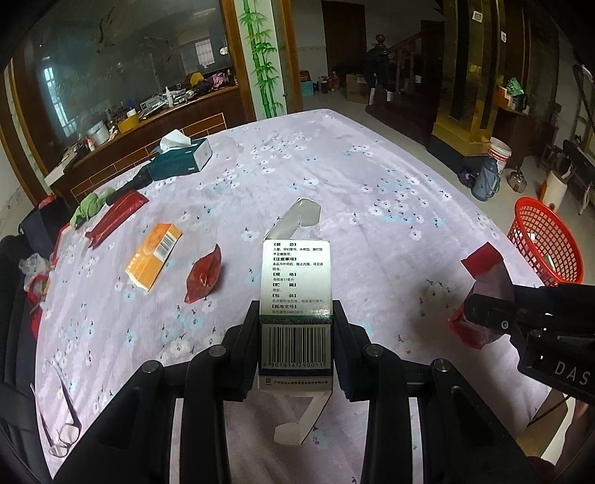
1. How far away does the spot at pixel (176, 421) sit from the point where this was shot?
5.9 in.
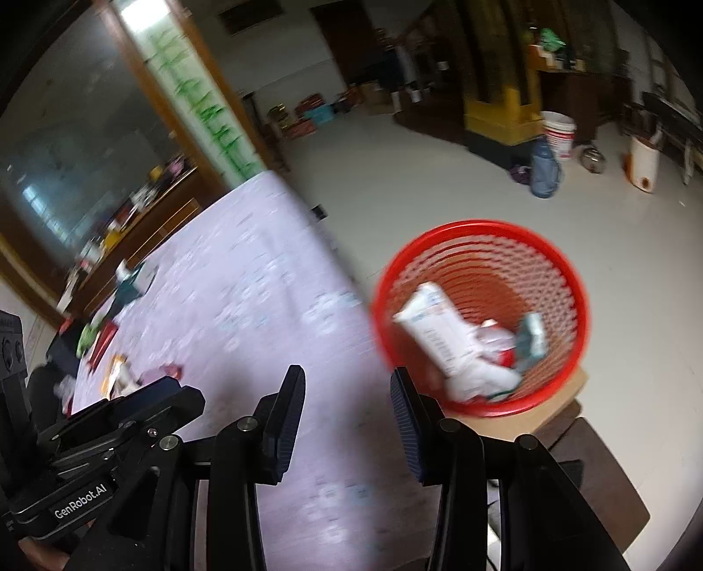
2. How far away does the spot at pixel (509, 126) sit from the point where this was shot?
48.7 in.
